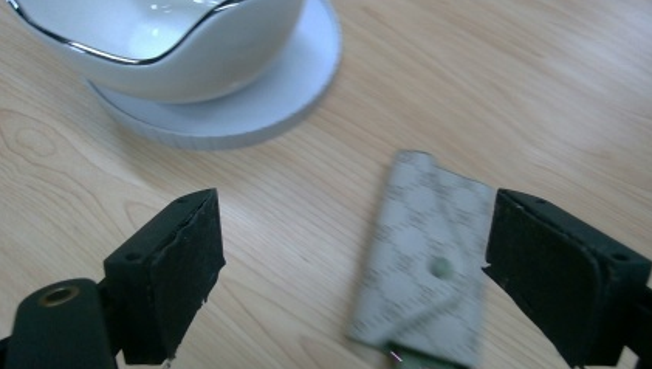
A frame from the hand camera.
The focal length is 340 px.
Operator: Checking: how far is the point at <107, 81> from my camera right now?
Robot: That's 5.8 inches.
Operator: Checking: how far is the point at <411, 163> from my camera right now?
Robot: That's 7.5 inches.
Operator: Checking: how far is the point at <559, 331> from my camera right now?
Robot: That's 2.8 inches.
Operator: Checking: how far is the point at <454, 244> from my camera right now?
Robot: That's 6.7 inches.
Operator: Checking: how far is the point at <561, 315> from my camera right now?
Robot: That's 2.8 inches.
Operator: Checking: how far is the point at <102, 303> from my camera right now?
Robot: That's 2.5 inches.
